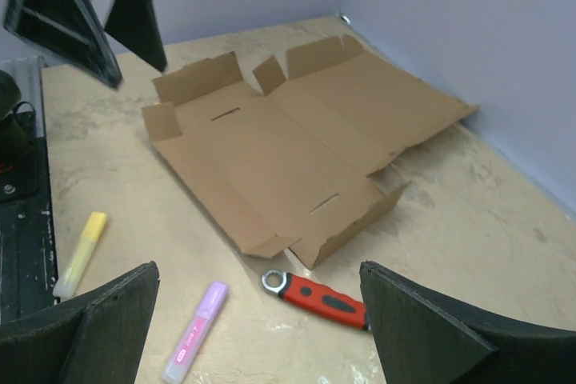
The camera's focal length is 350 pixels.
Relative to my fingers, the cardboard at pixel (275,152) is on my right.
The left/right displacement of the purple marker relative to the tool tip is 6.1 cm left.
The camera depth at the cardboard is 57.7 cm.
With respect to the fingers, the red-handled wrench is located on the right.
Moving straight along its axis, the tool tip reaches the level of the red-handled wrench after 11.5 cm.
